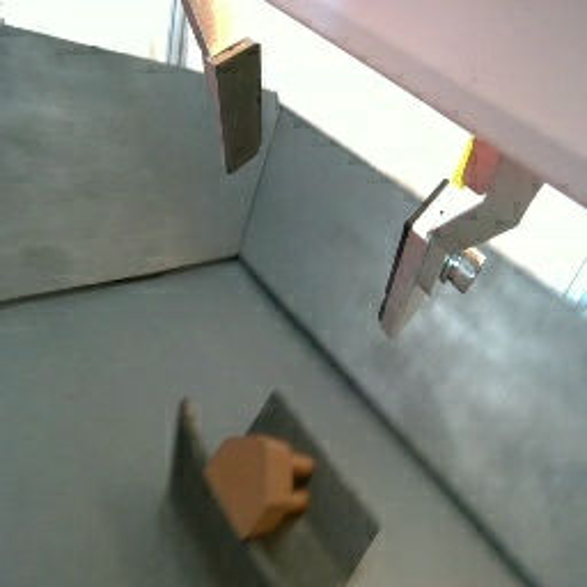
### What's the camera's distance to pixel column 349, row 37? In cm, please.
8.1 centimetres

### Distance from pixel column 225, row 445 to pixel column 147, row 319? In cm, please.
21.5 centimetres

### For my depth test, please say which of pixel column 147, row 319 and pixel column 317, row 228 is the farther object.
Pixel column 317, row 228

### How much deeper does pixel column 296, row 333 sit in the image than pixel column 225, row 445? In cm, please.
24.5 centimetres

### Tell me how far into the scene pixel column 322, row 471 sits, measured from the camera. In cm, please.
28.7 centimetres

